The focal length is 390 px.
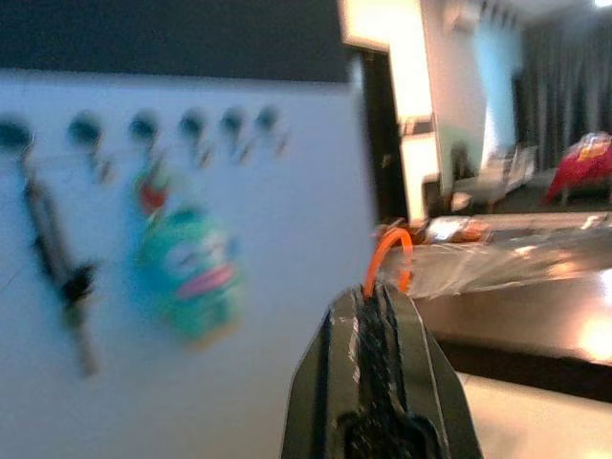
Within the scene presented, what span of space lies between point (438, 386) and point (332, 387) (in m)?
0.020

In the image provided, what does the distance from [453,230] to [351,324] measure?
86.1cm

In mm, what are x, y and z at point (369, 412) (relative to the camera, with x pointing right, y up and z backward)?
(11, -33, -70)

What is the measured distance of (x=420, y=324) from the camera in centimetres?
8.7

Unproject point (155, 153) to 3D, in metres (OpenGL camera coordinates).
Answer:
(-0.102, 0.048, -0.260)

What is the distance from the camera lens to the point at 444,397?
0.071 metres

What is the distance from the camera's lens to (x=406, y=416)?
6.8cm

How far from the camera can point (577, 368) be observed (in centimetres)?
45.3

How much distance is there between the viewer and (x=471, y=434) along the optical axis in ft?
0.215

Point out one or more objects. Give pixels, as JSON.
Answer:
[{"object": "hanging green charm", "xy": [186, 269]}, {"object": "hooks", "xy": [144, 129]}, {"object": "keys", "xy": [372, 266]}]

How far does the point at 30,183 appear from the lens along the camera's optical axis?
213 millimetres

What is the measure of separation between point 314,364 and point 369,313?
0.062 ft

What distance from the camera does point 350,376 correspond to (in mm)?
76

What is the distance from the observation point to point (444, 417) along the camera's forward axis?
0.067 m
